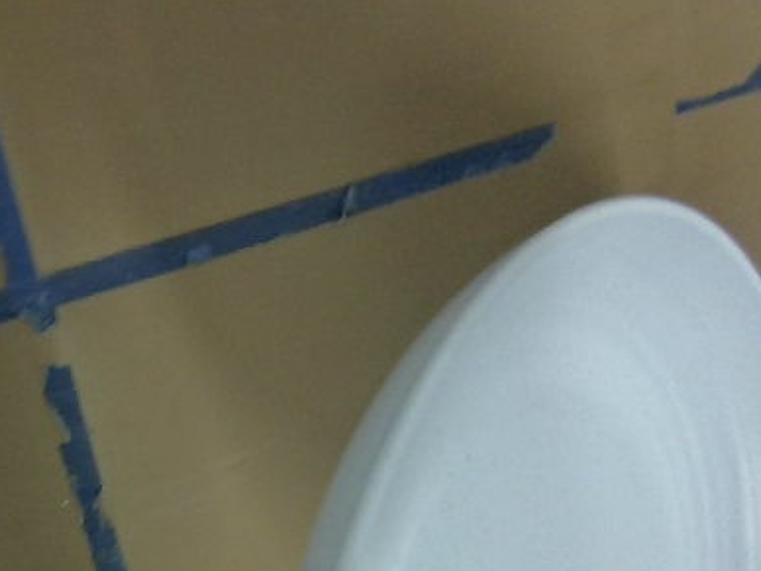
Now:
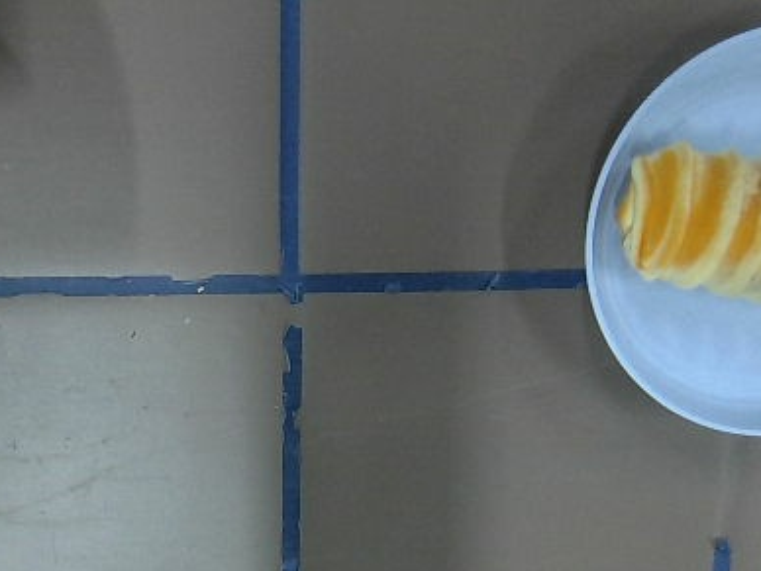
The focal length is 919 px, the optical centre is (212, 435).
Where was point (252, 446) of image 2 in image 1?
out of view
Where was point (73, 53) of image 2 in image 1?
out of view
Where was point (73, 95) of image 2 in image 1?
out of view
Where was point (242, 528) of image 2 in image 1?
out of view
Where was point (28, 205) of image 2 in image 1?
out of view
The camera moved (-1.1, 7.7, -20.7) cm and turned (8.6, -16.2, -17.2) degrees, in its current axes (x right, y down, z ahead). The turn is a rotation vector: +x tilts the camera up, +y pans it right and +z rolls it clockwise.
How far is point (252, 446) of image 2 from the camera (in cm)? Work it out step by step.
Match in image 1: out of view, so can't triangulate
Depth: about 50.4 cm
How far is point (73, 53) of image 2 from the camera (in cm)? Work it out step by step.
Match in image 1: out of view, so can't triangulate
Depth: about 45.5 cm
